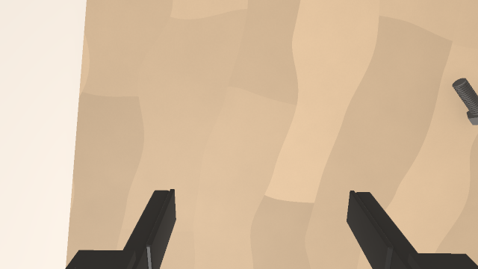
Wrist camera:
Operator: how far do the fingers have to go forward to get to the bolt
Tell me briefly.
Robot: Roughly 61mm.
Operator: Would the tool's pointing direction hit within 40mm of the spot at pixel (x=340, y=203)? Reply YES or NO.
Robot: NO
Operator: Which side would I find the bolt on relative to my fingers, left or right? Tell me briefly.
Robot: My answer: right.
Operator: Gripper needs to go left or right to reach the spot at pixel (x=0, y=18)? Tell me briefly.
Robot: Going by the photo, left.
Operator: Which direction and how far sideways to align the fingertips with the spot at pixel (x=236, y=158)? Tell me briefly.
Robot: Best guess: 12mm left.
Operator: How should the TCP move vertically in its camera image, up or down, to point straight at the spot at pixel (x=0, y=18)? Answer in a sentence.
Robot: I'd say up.
